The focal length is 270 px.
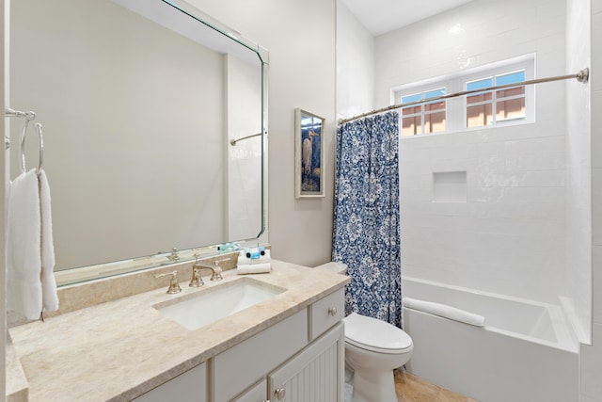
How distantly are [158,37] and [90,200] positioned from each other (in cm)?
73

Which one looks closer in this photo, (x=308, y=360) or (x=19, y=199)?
(x=19, y=199)

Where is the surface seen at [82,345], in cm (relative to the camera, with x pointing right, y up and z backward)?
(-56, -37, -69)

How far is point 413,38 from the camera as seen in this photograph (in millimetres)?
2711

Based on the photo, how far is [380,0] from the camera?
239 cm

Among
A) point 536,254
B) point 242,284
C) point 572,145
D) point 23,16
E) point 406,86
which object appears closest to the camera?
point 23,16

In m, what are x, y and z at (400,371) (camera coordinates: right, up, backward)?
(0.74, -1.27, -2.02)

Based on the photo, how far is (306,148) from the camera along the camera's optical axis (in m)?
2.01

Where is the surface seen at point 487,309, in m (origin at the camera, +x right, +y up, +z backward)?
(1.57, -0.91, -2.28)

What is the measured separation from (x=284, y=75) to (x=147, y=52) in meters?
0.90

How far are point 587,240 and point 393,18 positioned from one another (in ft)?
7.88

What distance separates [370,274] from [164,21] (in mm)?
1963

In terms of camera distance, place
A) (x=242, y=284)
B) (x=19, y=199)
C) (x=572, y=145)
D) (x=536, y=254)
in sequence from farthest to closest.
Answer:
(x=536, y=254)
(x=572, y=145)
(x=242, y=284)
(x=19, y=199)

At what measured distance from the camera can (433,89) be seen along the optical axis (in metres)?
2.74

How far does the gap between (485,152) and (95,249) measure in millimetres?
2767

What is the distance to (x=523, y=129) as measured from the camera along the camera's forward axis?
218 cm

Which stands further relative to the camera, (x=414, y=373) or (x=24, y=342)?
(x=414, y=373)

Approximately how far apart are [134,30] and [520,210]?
279 centimetres

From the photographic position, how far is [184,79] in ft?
4.08

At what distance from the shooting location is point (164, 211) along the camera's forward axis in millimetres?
1182

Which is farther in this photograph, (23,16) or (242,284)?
(242,284)

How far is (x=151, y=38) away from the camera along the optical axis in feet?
3.71

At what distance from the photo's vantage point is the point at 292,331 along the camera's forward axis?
38.4 inches
